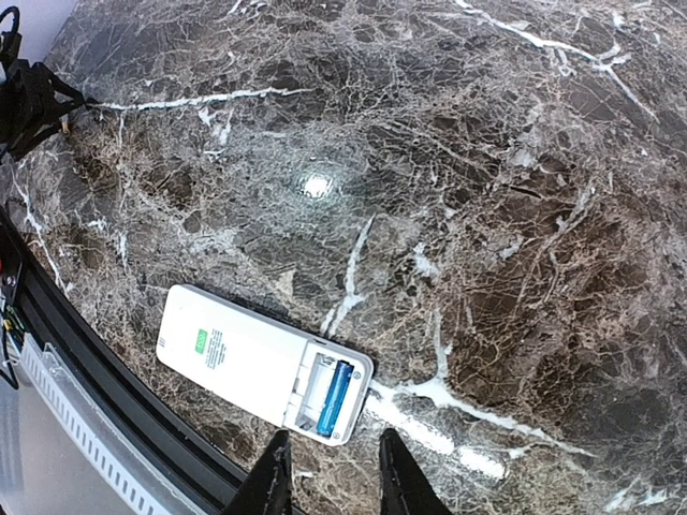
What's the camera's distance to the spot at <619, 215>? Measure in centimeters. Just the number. 15.5
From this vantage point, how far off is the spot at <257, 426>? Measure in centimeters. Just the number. 21.0
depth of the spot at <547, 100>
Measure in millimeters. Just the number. 173
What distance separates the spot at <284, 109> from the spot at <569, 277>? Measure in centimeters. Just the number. 19.8
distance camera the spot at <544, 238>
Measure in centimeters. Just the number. 16.9
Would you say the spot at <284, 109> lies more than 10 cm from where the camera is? yes
